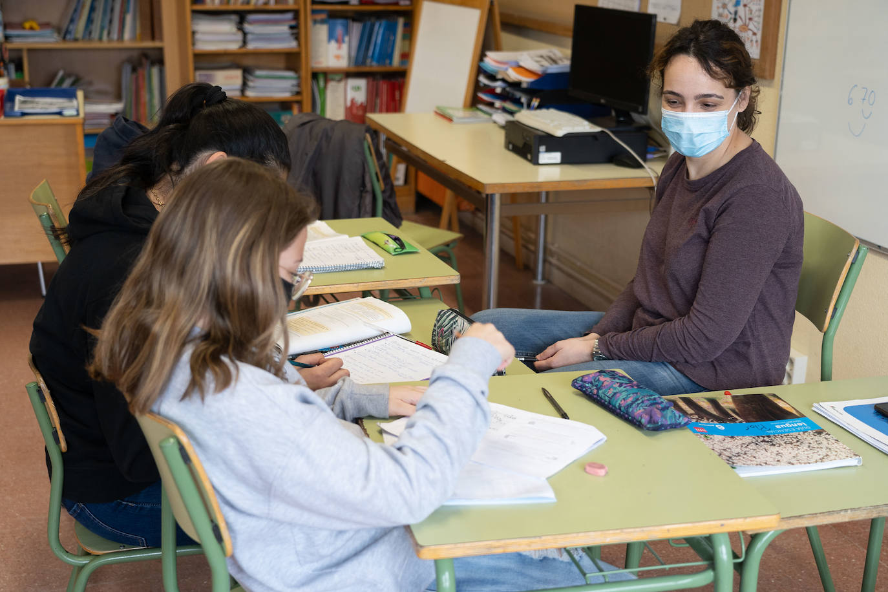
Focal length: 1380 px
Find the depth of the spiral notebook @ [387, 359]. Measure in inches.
roughly 90.5 inches
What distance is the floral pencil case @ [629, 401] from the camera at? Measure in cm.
roughly 198.2 centimeters
